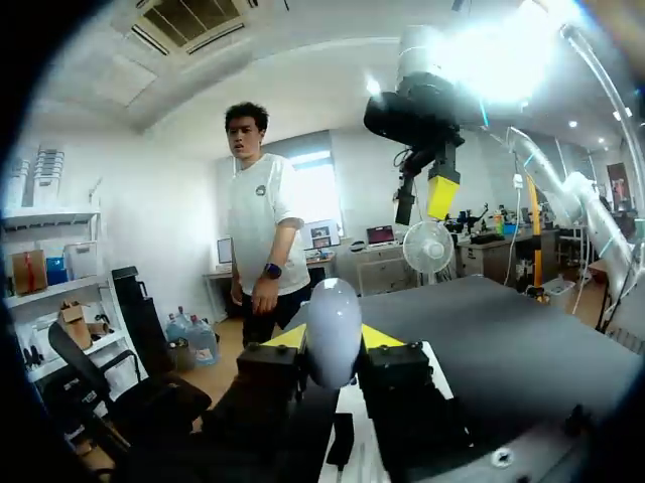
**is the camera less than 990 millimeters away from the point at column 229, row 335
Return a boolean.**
False

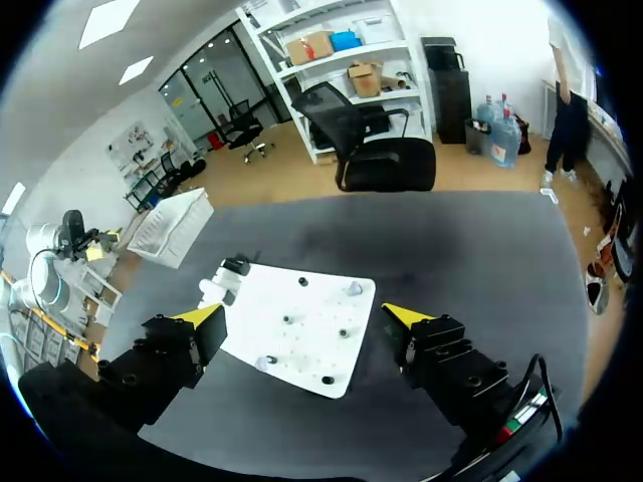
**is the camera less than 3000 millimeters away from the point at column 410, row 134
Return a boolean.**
True

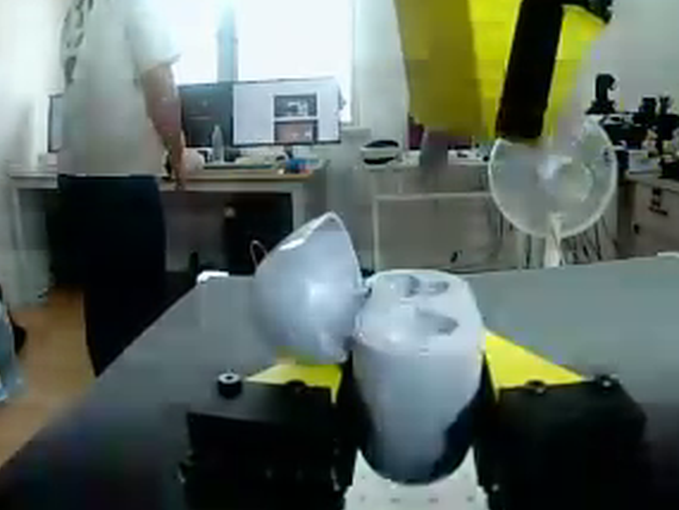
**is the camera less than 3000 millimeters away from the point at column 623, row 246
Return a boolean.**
True

